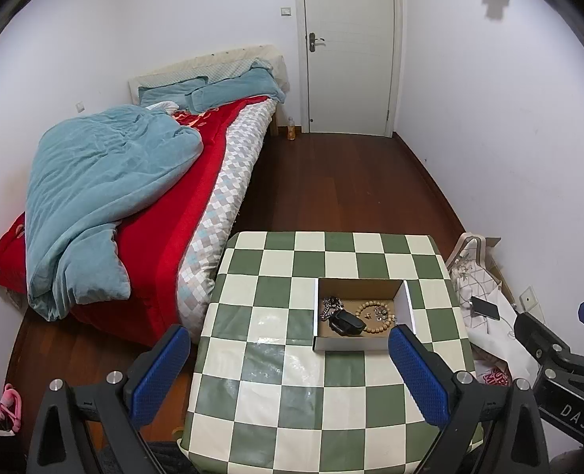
Which of the open cardboard box near (354, 343) or the closed door near (349, 58) is the shorter distance from the camera?
The open cardboard box.
Which of these two is further from the camera: the bed near (136, 208), the green-and-cream checkered table near (286, 402)?
The bed.
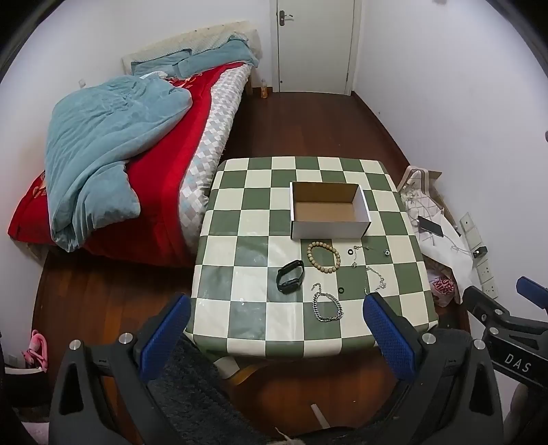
Which of the spot at (383, 79) or the spot at (241, 400) is the shorter distance from the camera?
The spot at (241, 400).
